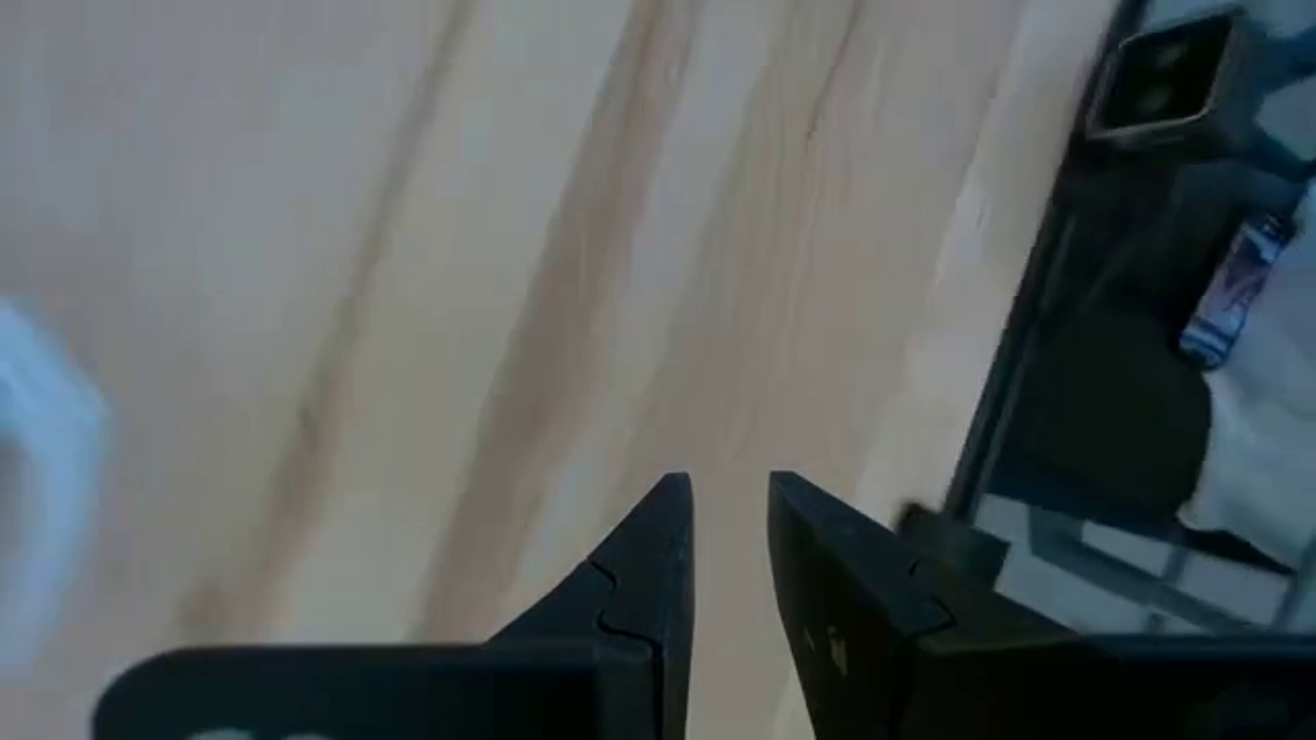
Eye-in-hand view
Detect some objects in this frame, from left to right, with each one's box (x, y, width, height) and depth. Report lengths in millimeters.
white plastic object: [0, 300, 107, 372]; 158 mm
small printed can: [1178, 214, 113, 156]; 591 mm

